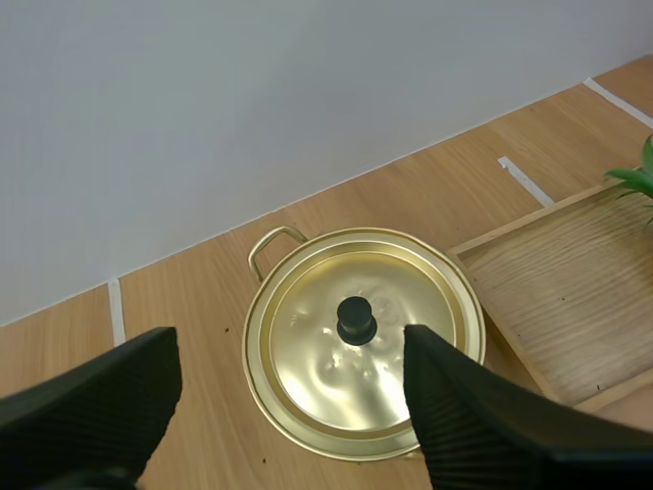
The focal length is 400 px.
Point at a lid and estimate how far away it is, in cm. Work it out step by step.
Location: (337, 379)
Edge pixels: (284, 434), (432, 246)
Size in the image = √((432 - 284)² + (434 - 246)²) = 239 px
Physical size ≈ 16.9 cm
Depth = focal length · physical size / size in the image = 400 · 16.9 / 239 = 28.3 cm
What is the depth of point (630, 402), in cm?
29.2
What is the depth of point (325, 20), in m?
0.315
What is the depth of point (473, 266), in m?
0.367
